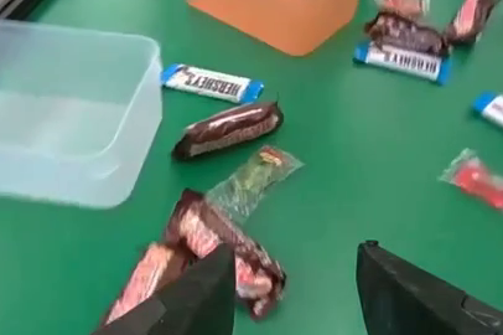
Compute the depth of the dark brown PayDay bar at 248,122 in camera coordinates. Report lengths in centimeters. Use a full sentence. From the lens, the dark brown PayDay bar at 248,122 is about 31.3 cm away.
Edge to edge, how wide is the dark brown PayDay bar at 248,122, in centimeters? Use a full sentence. The dark brown PayDay bar at 248,122 measures 2.7 cm across.
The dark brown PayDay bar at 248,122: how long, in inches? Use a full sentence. A ruler laid along the dark brown PayDay bar at 248,122 would read about 3.5 in.
